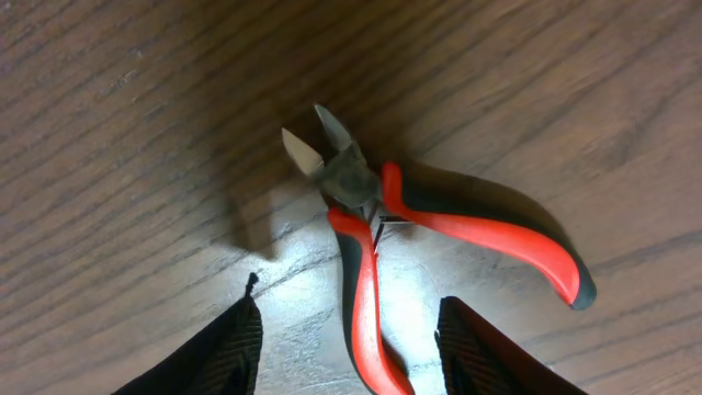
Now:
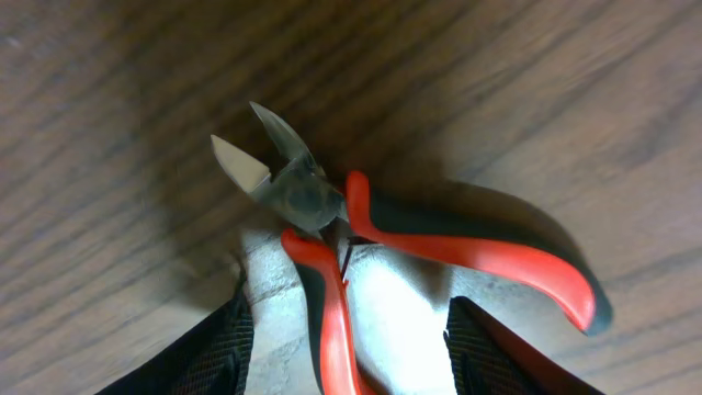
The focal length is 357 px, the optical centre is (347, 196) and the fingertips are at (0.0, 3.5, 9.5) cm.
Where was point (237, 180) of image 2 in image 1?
[298, 164]
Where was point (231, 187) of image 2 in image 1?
[292, 170]
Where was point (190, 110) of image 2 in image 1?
[264, 108]
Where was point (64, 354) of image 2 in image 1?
[135, 311]
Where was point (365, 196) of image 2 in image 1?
[398, 181]
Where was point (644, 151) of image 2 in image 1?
[619, 157]
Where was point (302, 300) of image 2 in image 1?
[337, 271]
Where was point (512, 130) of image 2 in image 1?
[513, 134]
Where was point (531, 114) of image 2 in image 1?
[528, 123]
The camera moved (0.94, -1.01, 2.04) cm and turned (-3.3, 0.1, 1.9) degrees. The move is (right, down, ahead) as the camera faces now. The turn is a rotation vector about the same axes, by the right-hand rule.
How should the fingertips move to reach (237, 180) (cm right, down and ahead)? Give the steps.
In image 1: (298, 164)
Lens distortion: small
Corrected for the turn = (298, 164) rotated by (3.3, -0.1, -1.9) degrees = (296, 145)
Shift in x = 296 - 237 = 59 px
Pixels from centre = 296 - 347 = -51 px
Depth = (focal length × move right - pixels from centre × move ahead) / shift = (357 × 0.94 - (-51) × 2.04) / 59 = (335.58 - (-104.04)) / 59 = 439.62 / 59 = 7.5 cm
Right of the camera = (x - centre x) × depth / focal length = (237 - 347) × 7.5 / 357 = -2.3 cm
Down from the camera = (y - centre y) × depth / focal length = (180 - 196) × 7.5 / 357 = -0.3 cm
From the fingertips = (right, down, depth) - fingertips = (-2.3, -0.3, 7.5) - (0.0, 3.5, 9.5) = (-2.3, -3.8, -2.0) cm
Would the fingertips close on that exact spot? no
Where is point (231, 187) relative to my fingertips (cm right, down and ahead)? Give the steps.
In image 1: (292, 170)
Lens distortion: small
Corrected for the turn = (292, 170) rotated by (3.3, -0.1, -1.9) degrees = (290, 151)
Shift in x = 290 - 231 = 59 px
Pixels from centre = 290 - 347 = -57 px
Depth = (focal length × move right - pixels from centre × move ahead) / shift = (357 × 0.94 - (-57) × 2.04) / 59 = (335.58 - (-116.28)) / 59 = 451.86 / 59 = 7.7 cm
Right of the camera = (x - centre x) × depth / focal length = (231 - 347) × 7.7 / 357 = -2.5 cm
Down from the camera = (y - centre y) × depth / focal length = (187 - 196) × 7.7 / 357 = -0.2 cm
From the fingertips = (right, down, depth) - fingertips = (-2.5, -0.2, 7.7) - (0.0, 3.5, 9.5) = (-2.5, -3.7, -1.8) cm
Would the fingertips close on that exact spot? no
